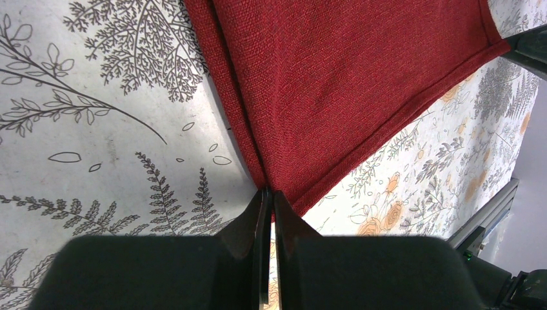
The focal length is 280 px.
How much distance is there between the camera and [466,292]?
0.099ft

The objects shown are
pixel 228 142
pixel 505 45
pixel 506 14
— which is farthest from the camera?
pixel 506 14

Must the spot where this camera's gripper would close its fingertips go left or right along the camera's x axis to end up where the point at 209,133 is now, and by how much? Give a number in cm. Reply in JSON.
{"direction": "left", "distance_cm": 2.7}

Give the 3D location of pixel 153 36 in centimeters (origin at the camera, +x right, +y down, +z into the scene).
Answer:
(-4.4, -4.4, 9.9)

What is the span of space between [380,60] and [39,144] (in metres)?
0.176

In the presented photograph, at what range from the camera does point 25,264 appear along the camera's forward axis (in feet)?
0.309

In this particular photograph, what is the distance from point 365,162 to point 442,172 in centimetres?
16.0

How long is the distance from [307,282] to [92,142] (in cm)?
9.6

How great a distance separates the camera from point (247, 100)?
4.80 inches

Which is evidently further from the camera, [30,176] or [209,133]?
[209,133]

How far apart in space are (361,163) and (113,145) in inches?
6.35

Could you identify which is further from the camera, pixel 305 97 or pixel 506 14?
pixel 506 14

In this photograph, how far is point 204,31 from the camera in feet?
0.348

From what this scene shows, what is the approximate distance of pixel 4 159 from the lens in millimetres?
84

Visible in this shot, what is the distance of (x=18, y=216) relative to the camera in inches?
3.53

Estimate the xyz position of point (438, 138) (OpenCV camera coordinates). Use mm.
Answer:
(165, -20, 279)

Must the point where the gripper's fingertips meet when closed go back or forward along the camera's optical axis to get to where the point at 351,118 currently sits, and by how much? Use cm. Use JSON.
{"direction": "forward", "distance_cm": 2.5}

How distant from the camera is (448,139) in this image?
0.295 metres

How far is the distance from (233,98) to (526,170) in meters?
0.735

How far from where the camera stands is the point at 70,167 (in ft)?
0.310

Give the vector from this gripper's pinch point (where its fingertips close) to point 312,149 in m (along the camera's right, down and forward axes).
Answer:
(0.024, -0.024, 0.011)

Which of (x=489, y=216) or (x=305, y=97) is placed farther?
(x=489, y=216)

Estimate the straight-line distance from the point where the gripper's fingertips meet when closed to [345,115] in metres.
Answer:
0.067

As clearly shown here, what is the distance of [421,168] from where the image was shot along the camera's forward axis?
0.272 m

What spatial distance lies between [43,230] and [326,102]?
0.449ft

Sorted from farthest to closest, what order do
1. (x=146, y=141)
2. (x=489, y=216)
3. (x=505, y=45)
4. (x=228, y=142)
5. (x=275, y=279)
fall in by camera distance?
(x=489, y=216), (x=505, y=45), (x=228, y=142), (x=146, y=141), (x=275, y=279)

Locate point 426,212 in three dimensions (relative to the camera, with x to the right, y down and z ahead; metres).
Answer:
(0.172, 0.062, 0.314)
